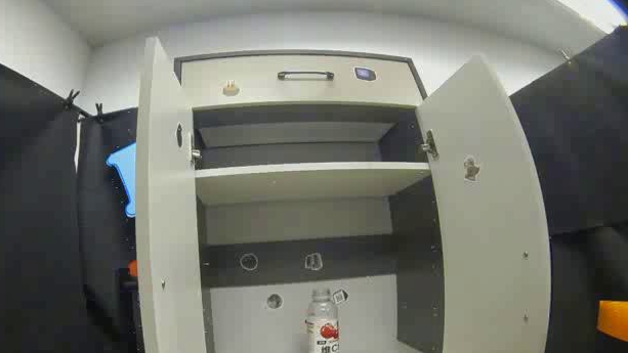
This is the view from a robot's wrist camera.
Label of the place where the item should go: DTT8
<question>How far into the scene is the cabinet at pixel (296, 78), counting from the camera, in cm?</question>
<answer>roughly 62.7 cm</answer>
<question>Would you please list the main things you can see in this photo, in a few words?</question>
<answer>open cabinet, bottle, stickers, black curtains</answer>
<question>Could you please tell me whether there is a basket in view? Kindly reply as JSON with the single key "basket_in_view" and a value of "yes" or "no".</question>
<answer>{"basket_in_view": "no"}</answer>
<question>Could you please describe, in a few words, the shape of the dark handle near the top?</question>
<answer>a long, thin bar</answer>
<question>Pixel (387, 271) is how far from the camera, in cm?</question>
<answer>roughly 81.5 cm</answer>
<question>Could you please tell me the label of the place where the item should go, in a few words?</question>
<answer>DTT8</answer>
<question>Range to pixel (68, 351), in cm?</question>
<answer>roughly 72.9 cm</answer>
